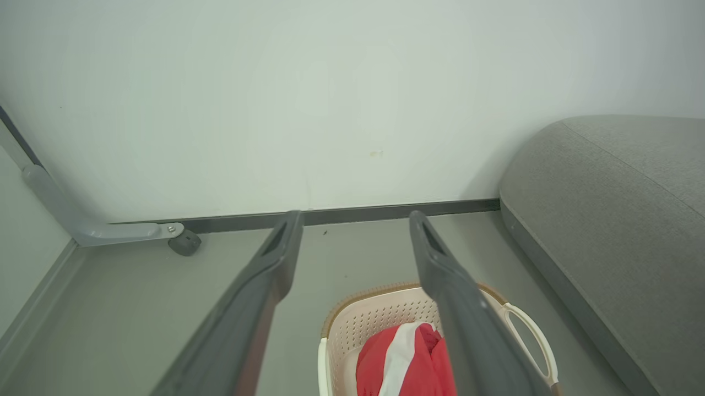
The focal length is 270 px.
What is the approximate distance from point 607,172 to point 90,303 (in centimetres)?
99.7

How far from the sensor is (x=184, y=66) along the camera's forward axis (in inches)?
16.59

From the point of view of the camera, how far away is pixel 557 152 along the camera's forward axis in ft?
1.683

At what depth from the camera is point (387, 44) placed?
45.2 centimetres

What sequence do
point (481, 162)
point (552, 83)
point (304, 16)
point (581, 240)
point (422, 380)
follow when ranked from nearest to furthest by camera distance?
point (422, 380)
point (304, 16)
point (581, 240)
point (552, 83)
point (481, 162)

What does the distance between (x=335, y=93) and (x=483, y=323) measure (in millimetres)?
498

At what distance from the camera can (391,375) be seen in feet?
1.133

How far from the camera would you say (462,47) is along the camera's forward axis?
1.549 feet

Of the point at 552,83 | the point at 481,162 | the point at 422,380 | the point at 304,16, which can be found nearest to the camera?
the point at 422,380

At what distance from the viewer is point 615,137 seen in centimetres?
45.8

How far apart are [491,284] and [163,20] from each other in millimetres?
792

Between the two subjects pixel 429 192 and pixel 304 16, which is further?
pixel 429 192

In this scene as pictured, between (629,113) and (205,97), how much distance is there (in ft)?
3.163

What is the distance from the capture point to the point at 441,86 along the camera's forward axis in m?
0.516

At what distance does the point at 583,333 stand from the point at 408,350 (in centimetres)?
43.0

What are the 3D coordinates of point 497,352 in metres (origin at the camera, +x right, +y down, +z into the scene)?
(0.035, 0.034, 0.063)

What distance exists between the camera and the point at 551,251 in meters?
0.529

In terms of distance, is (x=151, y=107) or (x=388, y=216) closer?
(x=151, y=107)

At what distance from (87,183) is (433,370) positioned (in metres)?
0.737

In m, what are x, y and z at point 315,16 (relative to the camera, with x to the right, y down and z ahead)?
(-0.061, -0.311, 0.408)

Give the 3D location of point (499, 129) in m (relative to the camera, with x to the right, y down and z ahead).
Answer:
(0.337, -0.192, 0.604)

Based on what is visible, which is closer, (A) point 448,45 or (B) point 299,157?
(A) point 448,45

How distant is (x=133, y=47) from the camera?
0.390m
